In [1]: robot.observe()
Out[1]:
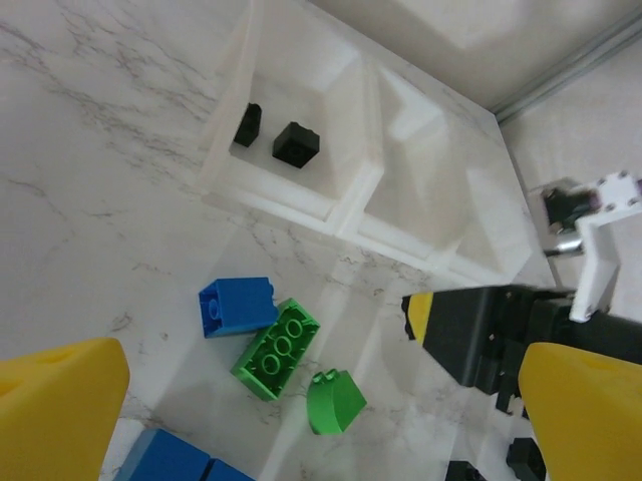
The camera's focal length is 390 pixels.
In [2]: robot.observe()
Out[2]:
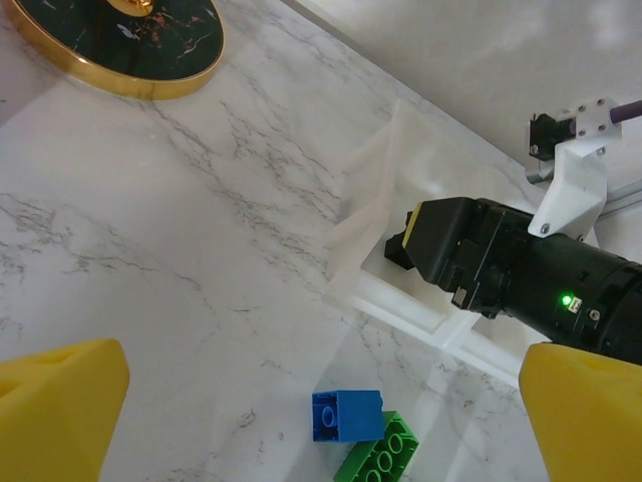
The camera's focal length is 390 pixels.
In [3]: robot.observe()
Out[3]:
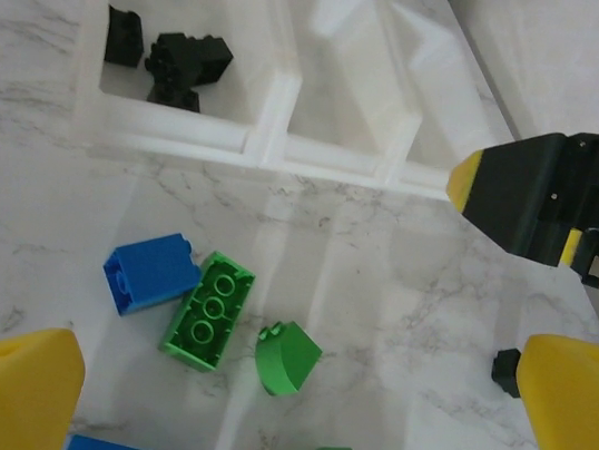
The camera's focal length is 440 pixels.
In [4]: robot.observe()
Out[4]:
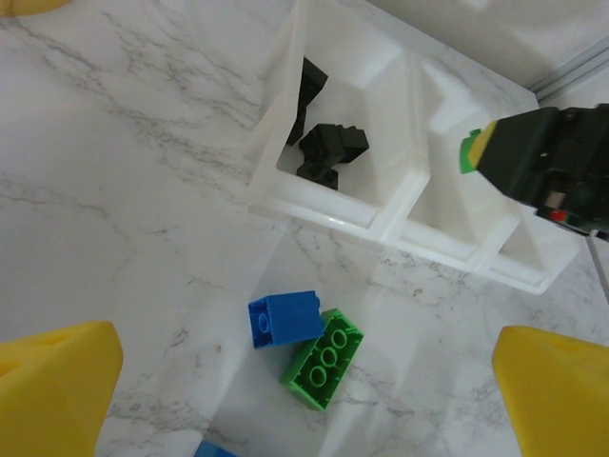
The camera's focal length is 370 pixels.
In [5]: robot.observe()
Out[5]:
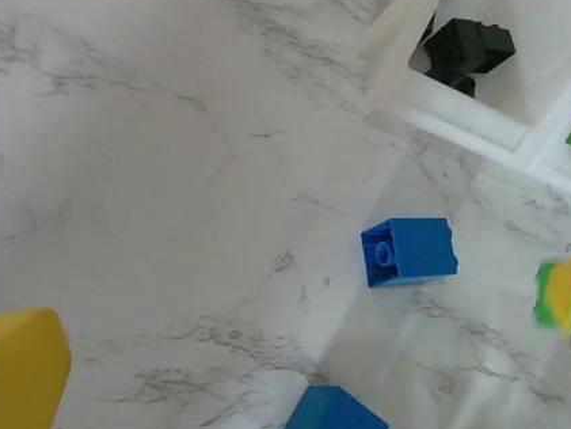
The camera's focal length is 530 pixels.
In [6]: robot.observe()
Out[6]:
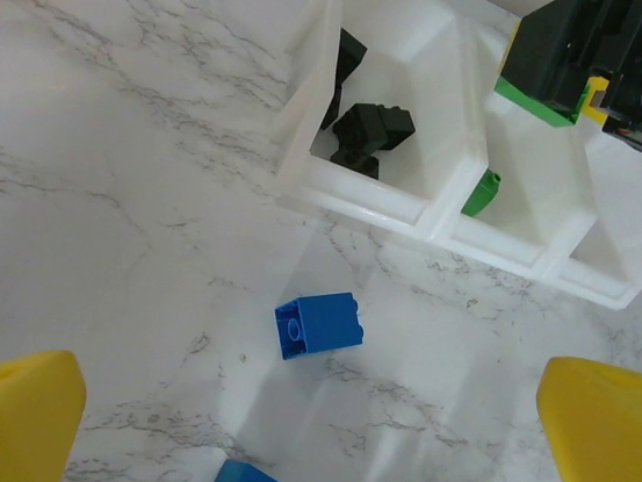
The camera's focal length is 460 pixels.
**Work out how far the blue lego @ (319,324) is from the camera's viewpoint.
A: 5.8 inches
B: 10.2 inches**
B: 10.2 inches

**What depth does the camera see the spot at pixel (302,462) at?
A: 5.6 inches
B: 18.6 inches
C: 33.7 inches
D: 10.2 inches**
D: 10.2 inches

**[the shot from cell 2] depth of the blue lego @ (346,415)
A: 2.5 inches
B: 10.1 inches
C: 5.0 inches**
B: 10.1 inches

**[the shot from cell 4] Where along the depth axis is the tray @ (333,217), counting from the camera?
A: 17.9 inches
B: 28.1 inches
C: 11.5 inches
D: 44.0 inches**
C: 11.5 inches

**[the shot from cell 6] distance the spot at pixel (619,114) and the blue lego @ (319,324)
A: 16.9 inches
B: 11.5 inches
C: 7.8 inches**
C: 7.8 inches

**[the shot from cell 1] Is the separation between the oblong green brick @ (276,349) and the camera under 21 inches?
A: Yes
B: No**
A: Yes

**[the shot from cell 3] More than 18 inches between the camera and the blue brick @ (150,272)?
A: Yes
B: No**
B: No

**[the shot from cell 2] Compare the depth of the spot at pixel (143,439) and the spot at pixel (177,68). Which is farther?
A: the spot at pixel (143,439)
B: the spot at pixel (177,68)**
B: the spot at pixel (177,68)

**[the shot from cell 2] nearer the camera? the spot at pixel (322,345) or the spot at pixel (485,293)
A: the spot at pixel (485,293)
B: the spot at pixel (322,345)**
A: the spot at pixel (485,293)

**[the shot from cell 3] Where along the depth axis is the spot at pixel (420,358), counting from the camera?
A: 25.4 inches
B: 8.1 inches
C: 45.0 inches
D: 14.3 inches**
D: 14.3 inches

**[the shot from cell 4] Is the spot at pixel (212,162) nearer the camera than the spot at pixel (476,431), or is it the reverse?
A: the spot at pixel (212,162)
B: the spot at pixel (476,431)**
A: the spot at pixel (212,162)

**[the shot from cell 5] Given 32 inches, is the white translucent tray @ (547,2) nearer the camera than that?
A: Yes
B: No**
A: Yes

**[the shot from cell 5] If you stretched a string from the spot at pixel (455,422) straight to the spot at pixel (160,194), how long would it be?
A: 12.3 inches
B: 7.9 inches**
B: 7.9 inches

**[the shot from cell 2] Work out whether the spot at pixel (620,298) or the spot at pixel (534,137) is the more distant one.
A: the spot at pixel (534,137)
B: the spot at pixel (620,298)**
A: the spot at pixel (534,137)

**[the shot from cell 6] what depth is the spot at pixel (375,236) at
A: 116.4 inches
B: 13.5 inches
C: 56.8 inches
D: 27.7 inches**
B: 13.5 inches

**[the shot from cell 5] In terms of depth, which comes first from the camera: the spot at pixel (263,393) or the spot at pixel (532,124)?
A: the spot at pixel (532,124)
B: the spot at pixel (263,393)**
B: the spot at pixel (263,393)

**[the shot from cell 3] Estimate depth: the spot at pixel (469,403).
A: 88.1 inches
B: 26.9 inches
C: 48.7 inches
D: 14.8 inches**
D: 14.8 inches

